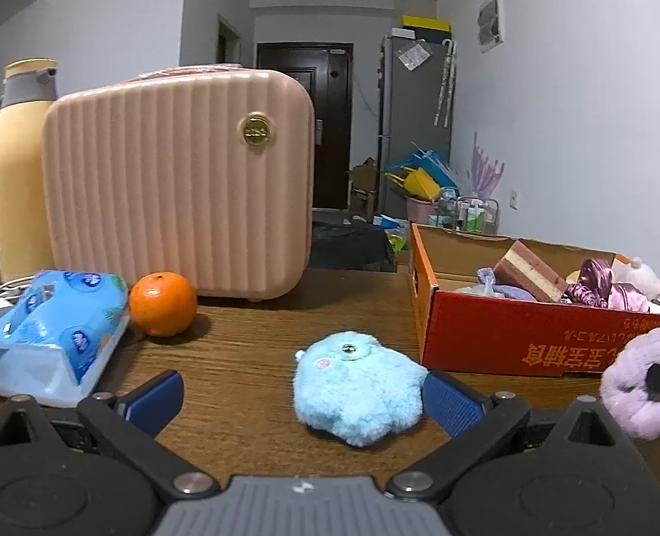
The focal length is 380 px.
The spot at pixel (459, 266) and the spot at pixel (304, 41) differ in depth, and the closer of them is the spot at pixel (459, 266).
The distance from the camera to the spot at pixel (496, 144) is 1.9 m.
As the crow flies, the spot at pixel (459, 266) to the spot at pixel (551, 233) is 1.1 m.
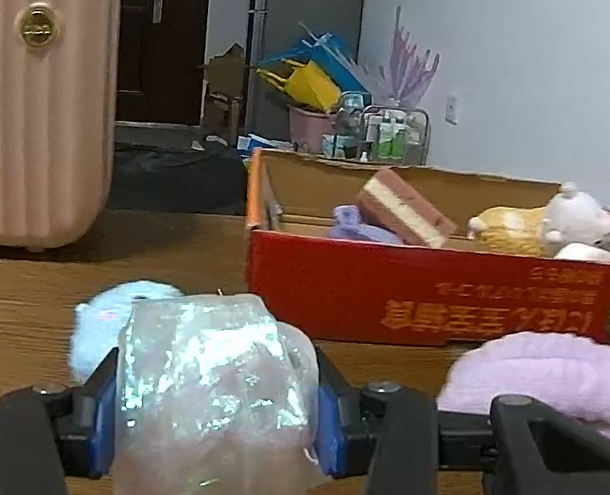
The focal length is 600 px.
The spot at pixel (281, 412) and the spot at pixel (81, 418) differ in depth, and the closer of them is the spot at pixel (81, 418).
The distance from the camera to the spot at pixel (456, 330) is 0.4 m.
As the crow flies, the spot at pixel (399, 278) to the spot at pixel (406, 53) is 2.1 m.
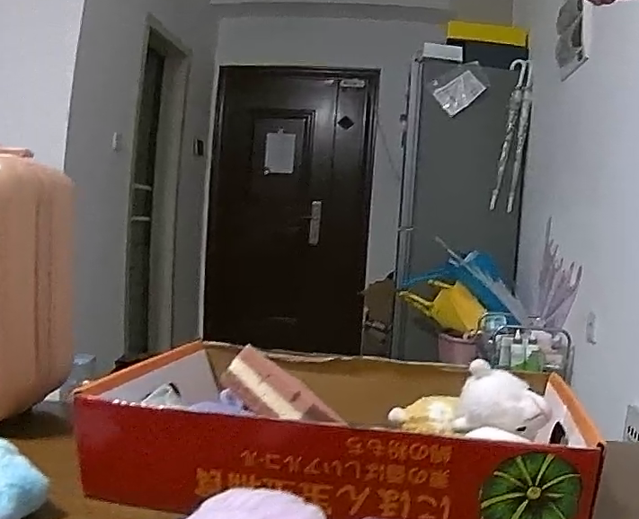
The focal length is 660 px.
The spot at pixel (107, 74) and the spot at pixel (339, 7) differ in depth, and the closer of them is the spot at pixel (107, 74).
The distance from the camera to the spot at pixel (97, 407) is 0.4 m.
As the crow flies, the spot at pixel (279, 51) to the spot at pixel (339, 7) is 0.6 m.
